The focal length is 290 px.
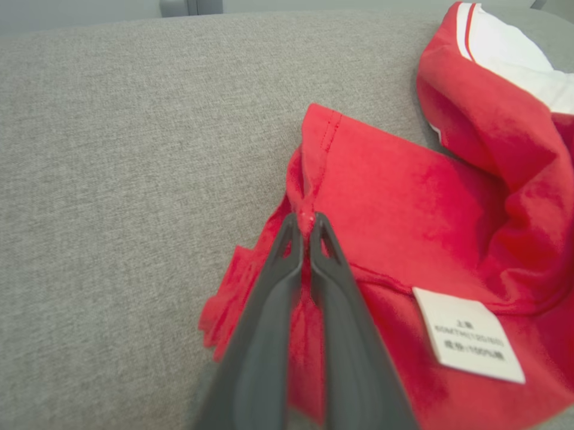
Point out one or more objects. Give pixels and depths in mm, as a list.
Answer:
- red garment (423, 208): 144 mm

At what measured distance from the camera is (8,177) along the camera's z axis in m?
0.13

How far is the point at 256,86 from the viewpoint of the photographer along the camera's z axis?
18.2 centimetres

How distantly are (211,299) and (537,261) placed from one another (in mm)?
130

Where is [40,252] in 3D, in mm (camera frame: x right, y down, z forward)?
(-99, 15, 118)

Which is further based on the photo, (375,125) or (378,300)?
(375,125)

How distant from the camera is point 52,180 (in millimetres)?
133

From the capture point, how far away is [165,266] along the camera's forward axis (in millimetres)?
121

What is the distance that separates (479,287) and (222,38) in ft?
0.73

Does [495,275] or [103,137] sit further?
[103,137]

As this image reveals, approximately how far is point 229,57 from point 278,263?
173 mm

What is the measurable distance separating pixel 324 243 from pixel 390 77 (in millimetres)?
169

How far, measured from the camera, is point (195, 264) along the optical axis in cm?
12.3

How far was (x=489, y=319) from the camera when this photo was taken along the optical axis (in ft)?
0.30

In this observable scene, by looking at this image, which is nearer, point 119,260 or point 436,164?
point 119,260

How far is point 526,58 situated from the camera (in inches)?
9.15

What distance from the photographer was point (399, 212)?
0.14m

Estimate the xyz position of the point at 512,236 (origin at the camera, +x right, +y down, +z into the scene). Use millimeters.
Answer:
(98, 9, 122)
